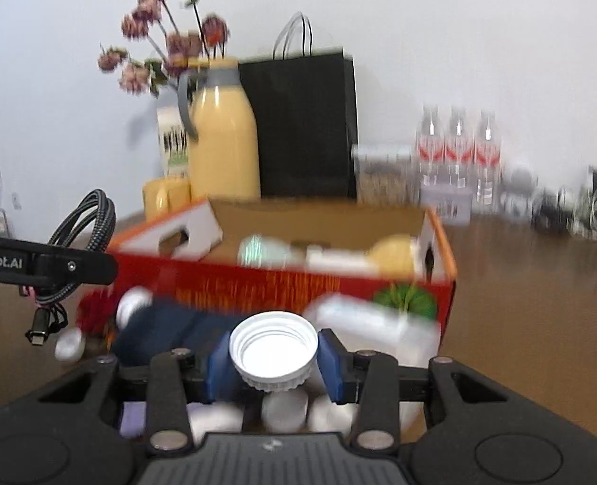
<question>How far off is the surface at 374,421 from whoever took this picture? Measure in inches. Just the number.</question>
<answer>2.5</answer>
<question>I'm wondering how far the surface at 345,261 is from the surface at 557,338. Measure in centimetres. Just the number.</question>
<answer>23.4</answer>
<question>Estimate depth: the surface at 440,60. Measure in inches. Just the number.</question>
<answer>25.8</answer>
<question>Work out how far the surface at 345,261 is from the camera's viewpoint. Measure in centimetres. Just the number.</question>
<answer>32.7</answer>
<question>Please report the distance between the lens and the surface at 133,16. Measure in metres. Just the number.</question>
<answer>0.555</answer>
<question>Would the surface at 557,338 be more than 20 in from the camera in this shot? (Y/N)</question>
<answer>N</answer>
